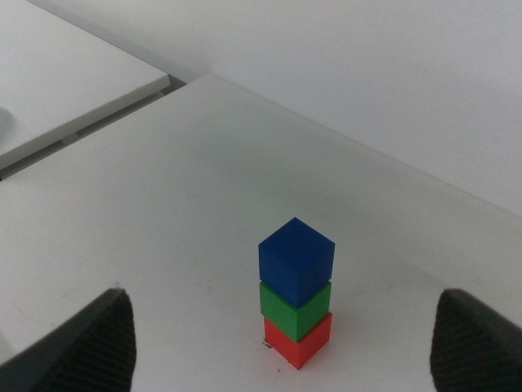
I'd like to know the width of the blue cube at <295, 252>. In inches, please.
roughly 2.6 inches
